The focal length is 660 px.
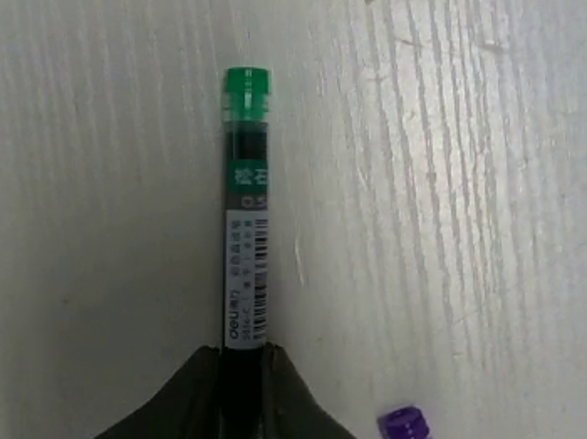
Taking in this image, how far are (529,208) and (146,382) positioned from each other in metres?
0.09

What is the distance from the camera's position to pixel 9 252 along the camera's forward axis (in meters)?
0.15

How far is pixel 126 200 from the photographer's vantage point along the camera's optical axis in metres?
0.14

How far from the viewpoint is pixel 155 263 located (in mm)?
146

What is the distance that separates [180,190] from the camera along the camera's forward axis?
0.474ft

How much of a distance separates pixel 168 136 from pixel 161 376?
54 millimetres

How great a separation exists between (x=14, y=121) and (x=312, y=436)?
0.322ft

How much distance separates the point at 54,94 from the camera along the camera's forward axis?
14.4 cm

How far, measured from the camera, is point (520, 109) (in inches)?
5.62

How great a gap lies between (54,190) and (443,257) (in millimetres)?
87

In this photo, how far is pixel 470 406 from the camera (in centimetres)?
14.7

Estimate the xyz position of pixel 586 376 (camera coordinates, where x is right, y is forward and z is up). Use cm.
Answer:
(6.6, 14.6, -3.5)

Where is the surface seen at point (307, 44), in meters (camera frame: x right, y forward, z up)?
(0.003, 0.142, 0.036)

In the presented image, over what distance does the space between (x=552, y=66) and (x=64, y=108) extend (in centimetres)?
10.4

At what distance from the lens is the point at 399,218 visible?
14.5 centimetres

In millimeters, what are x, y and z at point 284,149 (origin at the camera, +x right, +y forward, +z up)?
(-2, 144, 15)

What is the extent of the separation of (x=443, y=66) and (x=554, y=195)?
0.119 feet

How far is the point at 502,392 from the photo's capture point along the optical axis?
0.482ft
